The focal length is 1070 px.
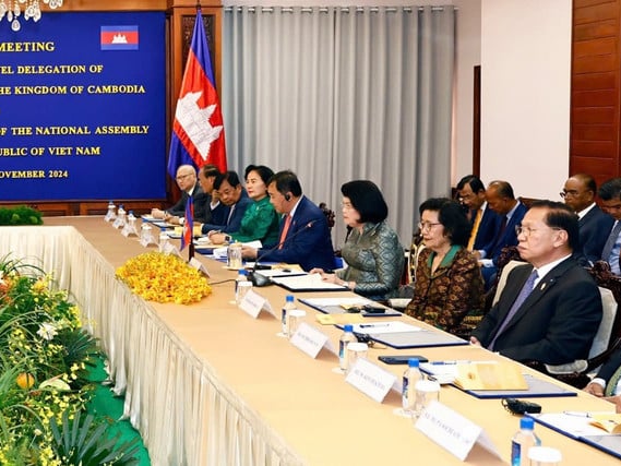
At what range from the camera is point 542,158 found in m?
7.47

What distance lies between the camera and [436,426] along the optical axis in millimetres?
2255

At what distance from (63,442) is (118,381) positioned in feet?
7.86

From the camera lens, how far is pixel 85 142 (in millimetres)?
10050

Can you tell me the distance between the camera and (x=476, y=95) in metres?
10.2

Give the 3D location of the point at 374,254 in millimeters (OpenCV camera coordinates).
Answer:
(307, 104, 5116)

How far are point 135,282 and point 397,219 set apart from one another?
641 cm

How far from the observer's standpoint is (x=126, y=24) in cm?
995

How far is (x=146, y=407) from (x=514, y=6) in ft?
15.2

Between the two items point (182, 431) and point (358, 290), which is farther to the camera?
point (358, 290)

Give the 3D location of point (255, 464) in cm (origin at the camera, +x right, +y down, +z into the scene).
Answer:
(-13, 56, 258)

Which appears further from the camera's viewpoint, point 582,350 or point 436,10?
point 436,10

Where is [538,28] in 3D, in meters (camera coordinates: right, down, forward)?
(1.57, -1.41, 7.43)

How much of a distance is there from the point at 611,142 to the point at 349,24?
14.0 feet

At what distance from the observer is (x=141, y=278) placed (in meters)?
4.50

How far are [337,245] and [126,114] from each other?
2.45m

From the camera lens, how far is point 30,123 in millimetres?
9994

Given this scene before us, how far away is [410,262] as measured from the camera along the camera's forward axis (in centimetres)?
648

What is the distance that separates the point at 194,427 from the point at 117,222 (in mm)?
4916

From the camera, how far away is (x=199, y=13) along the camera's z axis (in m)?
9.61

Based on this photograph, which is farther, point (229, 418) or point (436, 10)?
point (436, 10)

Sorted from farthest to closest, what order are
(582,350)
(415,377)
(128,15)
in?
(128,15)
(582,350)
(415,377)

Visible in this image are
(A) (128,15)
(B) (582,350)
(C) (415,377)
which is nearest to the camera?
(C) (415,377)
